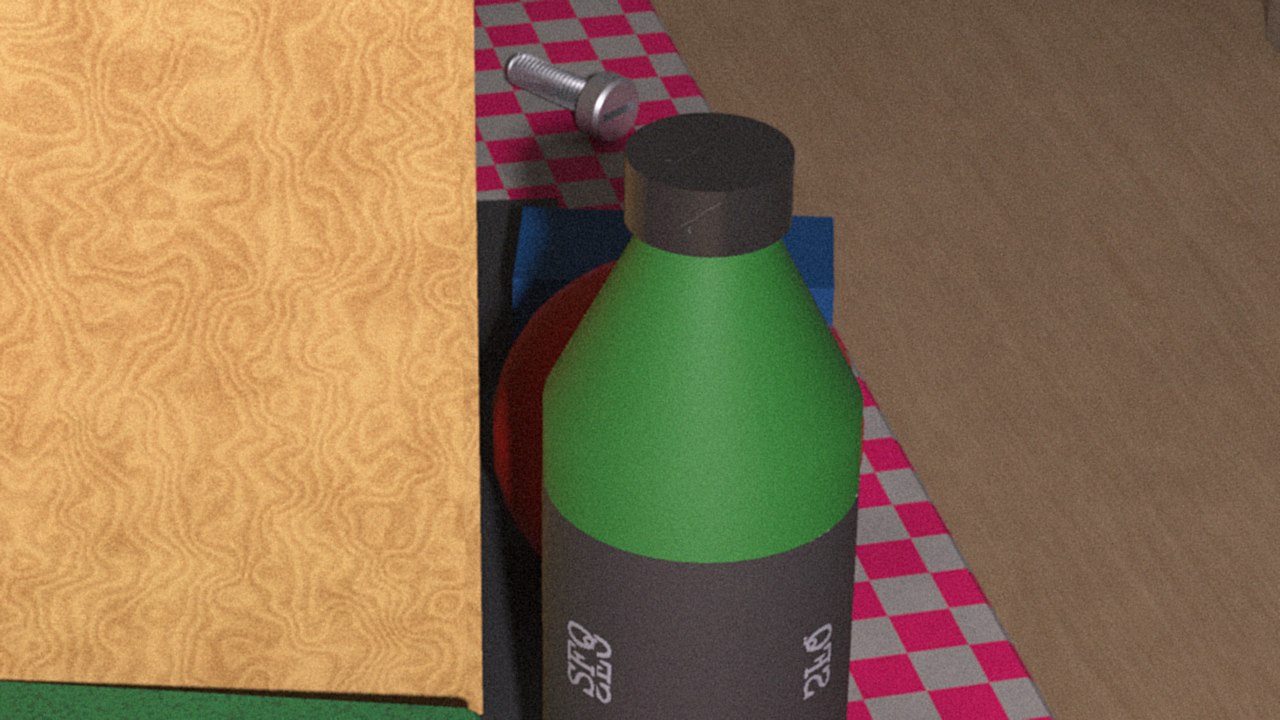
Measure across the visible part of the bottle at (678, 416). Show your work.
Actual size ≈ 5.8 cm
Opposite edges: (543, 416), (862, 416)
Size in the image = 862 - 543 = 319 px
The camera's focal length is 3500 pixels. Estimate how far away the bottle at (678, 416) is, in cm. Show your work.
Depth = focal length × actual size / size in the image = 3500 × 5.8 / 319 = 63.6 cm
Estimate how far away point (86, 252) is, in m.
0.674
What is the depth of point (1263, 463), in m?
1.989
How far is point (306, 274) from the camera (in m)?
0.684
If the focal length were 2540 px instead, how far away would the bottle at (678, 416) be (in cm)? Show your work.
Depth = focal length × actual size / size in the image = 2540 × 5.8 / 319 = 46.2 cm
